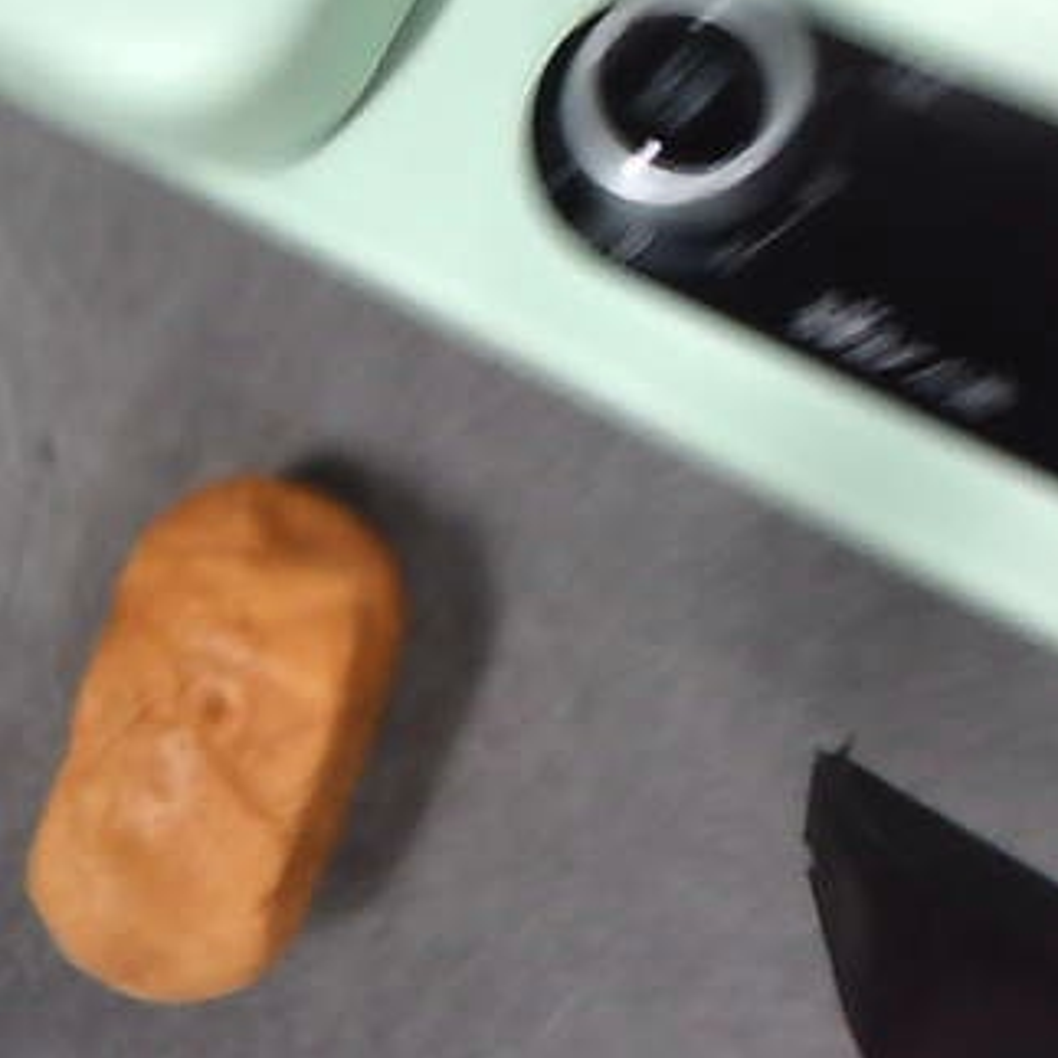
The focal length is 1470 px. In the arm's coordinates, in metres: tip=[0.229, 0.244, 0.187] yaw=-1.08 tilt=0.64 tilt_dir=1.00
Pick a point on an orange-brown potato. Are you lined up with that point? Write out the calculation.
Orange-brown potato: pixel (234, 689)
Spot straight below the gripper: (629, 764)
Gap right in the picture ~ -0.058 m
Gap up in the picture ~ 0.013 m
Picture right, in the arm's axes = (cos(yaw), sin(yaw)) = (cos(-1.08), sin(-1.08)) = (0.471, -0.882)
Picture up, in the arm's axes = (-sin(yaw), cos(yaw)) = (0.882, 0.471)
Move = gap right * picture right + gap up * picture up = -0.058 * (0.471, -0.882) + 0.013 * (0.882, 0.471) = (-0.016, 0.057) m
Target = tip + move = (0.229, 0.244) + (-0.016, 0.057) = (0.213, 0.301) m
Distance to move = sqrt((-0.016)**2 + 0.057**2) = 0.059 m
Lined up (within 0.02 m)? 0.059 >= 0.02, so no
